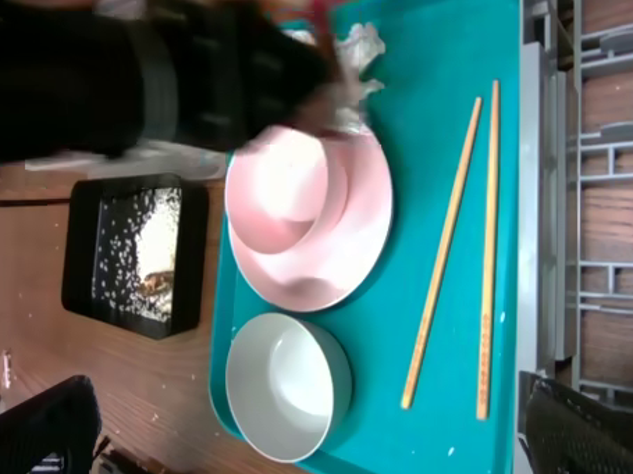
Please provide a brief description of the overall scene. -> A teal tray on a brown wooden surface holds a pink vessel on a pink plate, a pale grey vessel and two slender wooden sticks. A black square container with small pale bits inside stands to the left, and a grey metal rack is at the right. A blurred dark object obscures the upper left of the view.
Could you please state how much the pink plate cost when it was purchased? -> The purchase price of the pink plate cannot be determined from the photo.
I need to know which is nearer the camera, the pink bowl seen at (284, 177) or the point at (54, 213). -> the pink bowl seen at (284, 177)
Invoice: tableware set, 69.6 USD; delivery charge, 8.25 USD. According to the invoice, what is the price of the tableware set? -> The price of the tableware set is 69.6 USD.
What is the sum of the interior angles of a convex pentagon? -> 540 degrees
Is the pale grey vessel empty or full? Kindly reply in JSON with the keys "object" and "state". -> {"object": "pale grey vessel", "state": "empty"}
